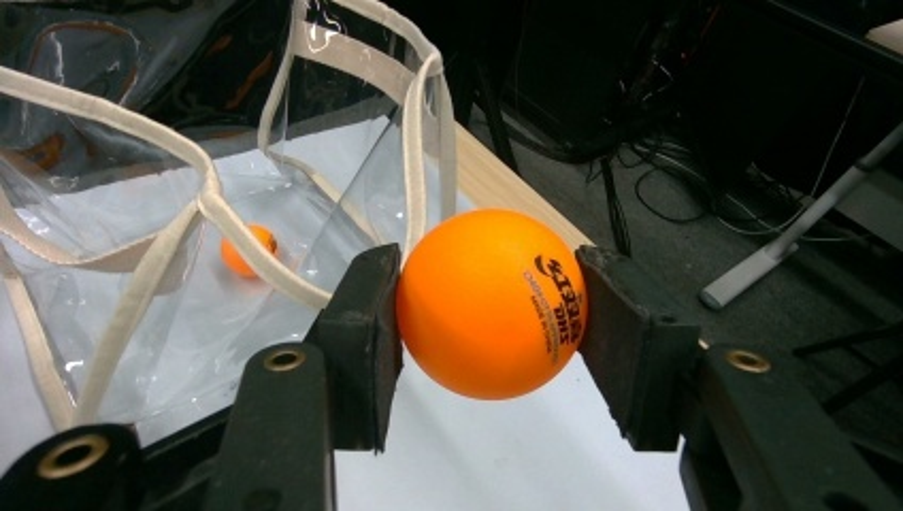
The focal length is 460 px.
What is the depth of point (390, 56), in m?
0.33
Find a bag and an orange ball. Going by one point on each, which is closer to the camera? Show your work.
Bag: at (312, 150), depth ≈ 48.7 cm
Orange ball: at (490, 294), depth ≈ 8.1 cm
Compare the depths: 8.1 < 48.7
Closer: orange ball
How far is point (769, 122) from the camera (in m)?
1.28
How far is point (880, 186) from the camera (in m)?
1.18
